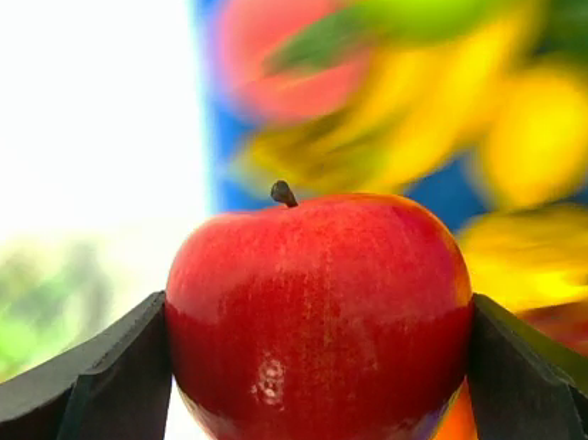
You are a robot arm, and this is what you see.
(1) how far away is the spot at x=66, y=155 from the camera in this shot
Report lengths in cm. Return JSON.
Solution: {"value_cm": 46.8}
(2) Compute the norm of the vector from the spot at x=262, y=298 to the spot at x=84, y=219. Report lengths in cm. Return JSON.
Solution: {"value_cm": 38.9}
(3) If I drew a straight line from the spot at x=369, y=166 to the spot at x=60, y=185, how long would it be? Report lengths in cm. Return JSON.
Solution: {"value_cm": 30.1}
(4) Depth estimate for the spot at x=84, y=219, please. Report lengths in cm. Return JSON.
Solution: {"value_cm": 45.8}
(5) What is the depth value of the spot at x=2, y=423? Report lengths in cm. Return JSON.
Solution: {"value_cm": 6.7}
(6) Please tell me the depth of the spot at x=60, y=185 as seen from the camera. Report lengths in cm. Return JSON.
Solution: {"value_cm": 46.8}
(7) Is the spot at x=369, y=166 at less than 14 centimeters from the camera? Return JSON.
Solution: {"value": false}
